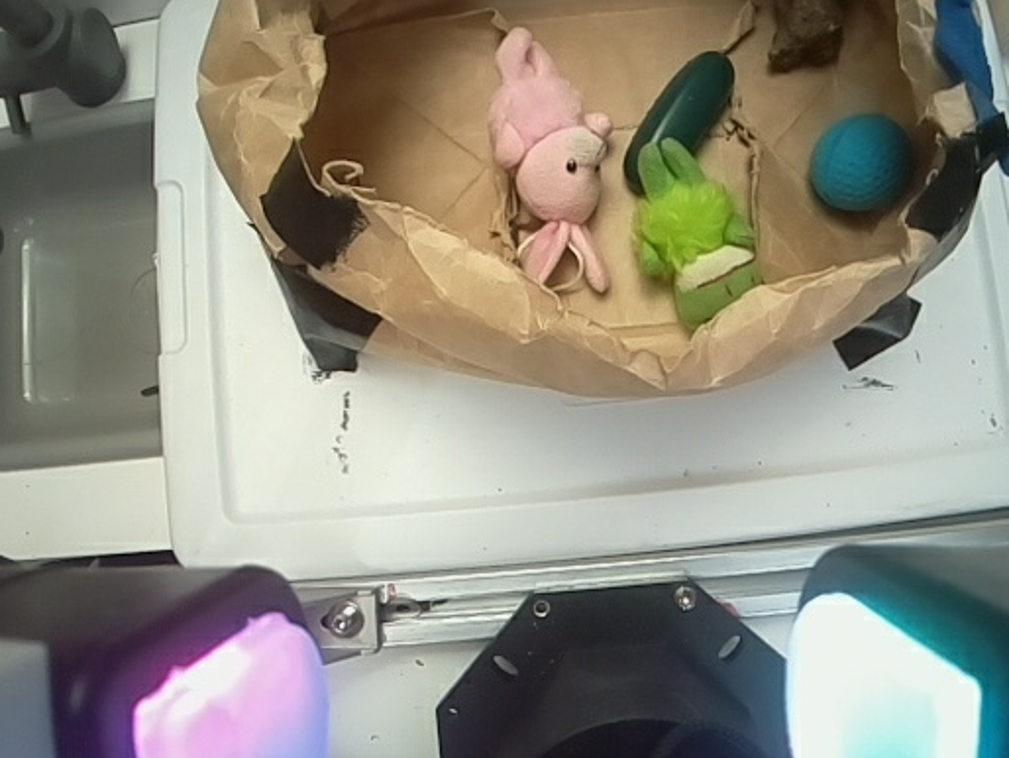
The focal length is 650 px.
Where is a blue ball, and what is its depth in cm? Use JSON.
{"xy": [862, 160], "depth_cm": 25.8}
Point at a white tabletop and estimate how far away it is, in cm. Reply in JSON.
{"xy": [585, 470], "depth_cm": 28.7}
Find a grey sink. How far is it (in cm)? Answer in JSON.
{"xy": [36, 293], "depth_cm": 36.8}
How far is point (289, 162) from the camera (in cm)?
17.1
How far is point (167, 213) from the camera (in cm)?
30.0
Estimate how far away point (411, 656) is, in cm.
30.4
